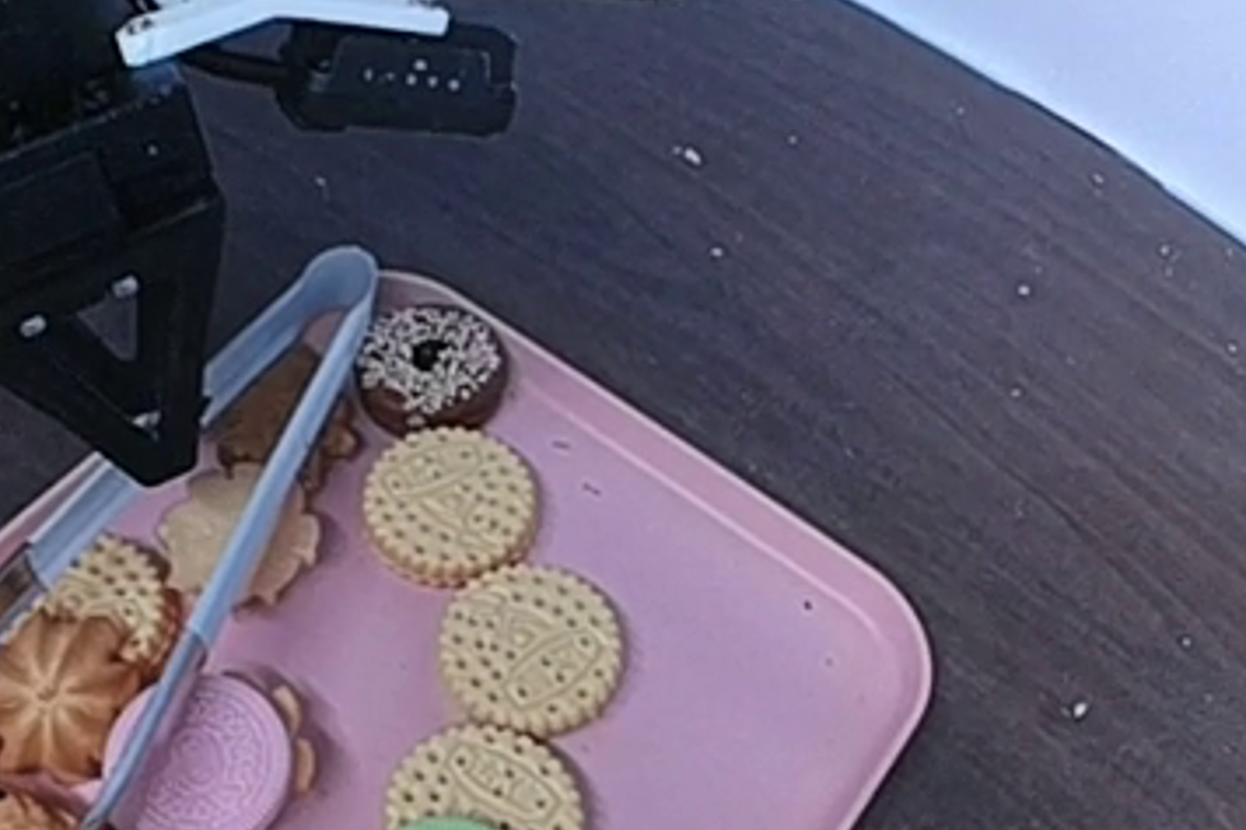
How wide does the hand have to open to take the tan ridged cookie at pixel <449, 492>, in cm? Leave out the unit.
4.7
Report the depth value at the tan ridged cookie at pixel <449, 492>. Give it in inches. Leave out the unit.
12.7
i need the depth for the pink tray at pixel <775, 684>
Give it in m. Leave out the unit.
0.316
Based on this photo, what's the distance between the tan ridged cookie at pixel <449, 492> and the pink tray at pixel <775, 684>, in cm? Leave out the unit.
10.2
